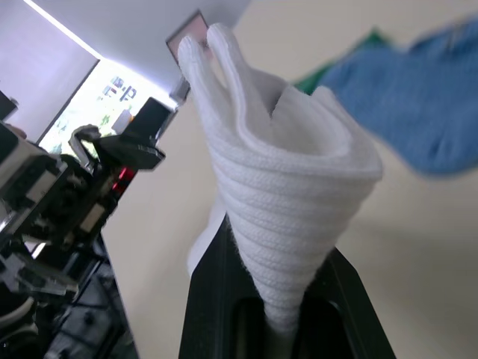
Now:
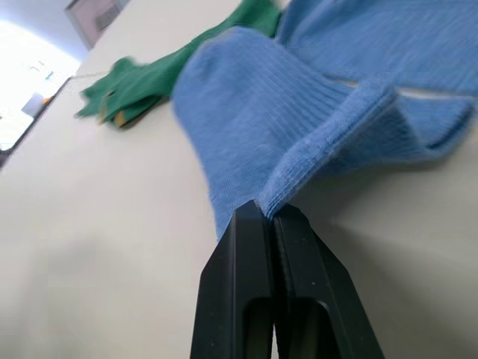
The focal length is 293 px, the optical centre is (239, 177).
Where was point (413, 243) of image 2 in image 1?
out of view
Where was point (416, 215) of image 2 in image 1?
out of view
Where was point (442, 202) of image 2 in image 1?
out of view
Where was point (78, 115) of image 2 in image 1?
hidden
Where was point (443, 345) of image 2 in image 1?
out of view
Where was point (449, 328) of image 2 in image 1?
out of view
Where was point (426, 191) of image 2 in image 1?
out of view
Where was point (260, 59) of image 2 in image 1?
[386, 91]
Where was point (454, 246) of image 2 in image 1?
out of view
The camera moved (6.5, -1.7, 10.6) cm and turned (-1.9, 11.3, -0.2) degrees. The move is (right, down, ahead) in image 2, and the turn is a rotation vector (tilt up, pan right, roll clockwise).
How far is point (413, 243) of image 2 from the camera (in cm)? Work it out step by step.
Same point in image 1: out of view, so can't triangulate
Depth ≈ 8.9 cm
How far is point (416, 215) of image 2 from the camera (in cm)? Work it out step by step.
Same point in image 1: out of view, so can't triangulate
Depth ≈ 9.1 cm
